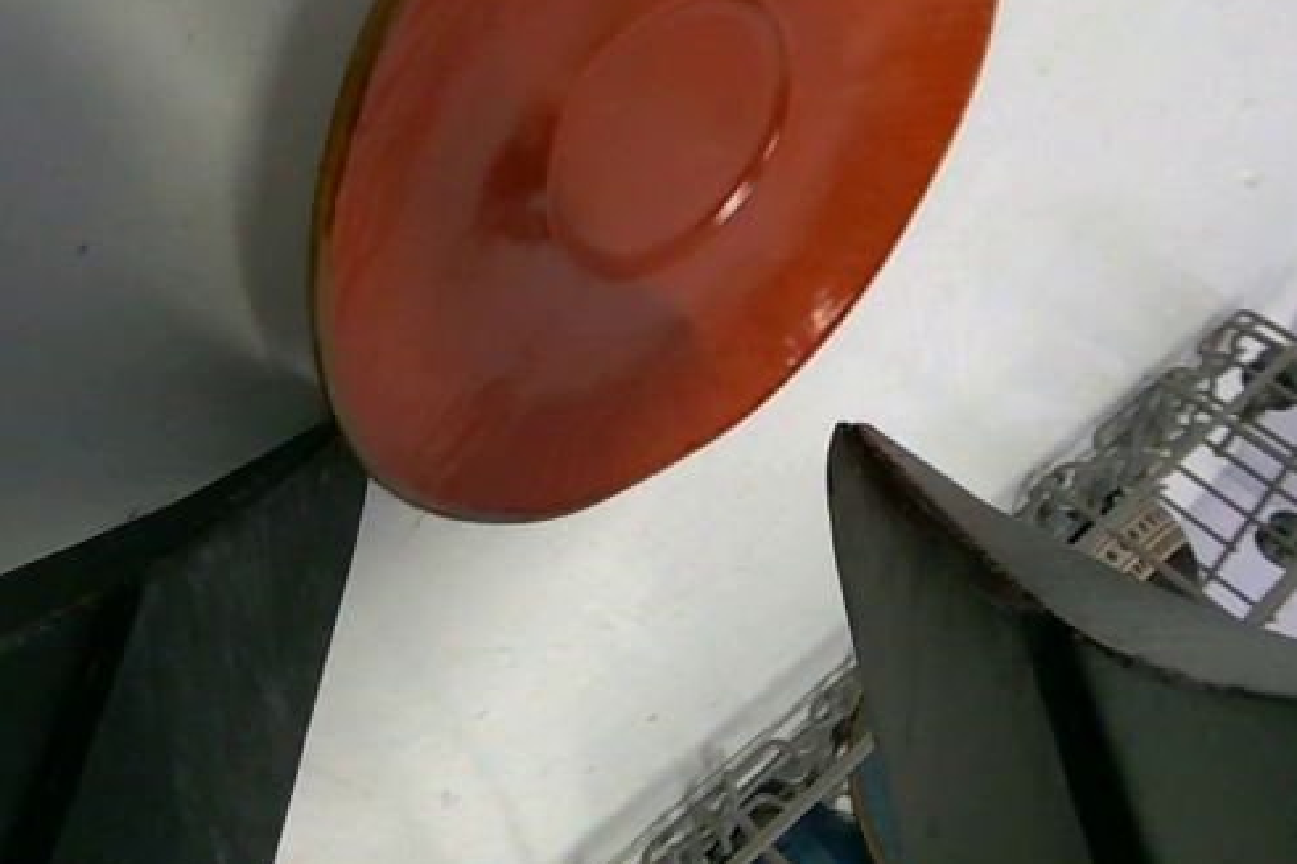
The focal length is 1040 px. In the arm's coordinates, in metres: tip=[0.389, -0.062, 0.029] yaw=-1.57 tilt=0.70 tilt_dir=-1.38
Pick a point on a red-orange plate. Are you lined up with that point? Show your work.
Red-orange plate: at (669, 59)
Where the gripper would land if lowered vertically: (559, 412)
Error right in the picture ≈ 0.022 m
Error up in the picture ≈ 0.048 m
Picture right, in the arm's axes = (cos(yaw), sin(yaw)) = (cos(-1.57), sin(-1.57)) = (0.001, -1.000)
Picture up, in the arm's axes = (-sin(yaw), cos(yaw)) = (1.000, 0.001)
Move = error right · picture right + error up · picture up = 0.022 · (0.001, -1.000) + 0.048 · (1.000, 0.001) = (0.048, -0.022) m
Target = tip + move = (0.389, -0.062) + (0.048, -0.022) = (0.437, -0.084) m
Length of the move = √(0.048² + (-0.022)²) = 0.053 m
Lined up (within 0.02 m)? 0.053 ≥ 0.02, so no
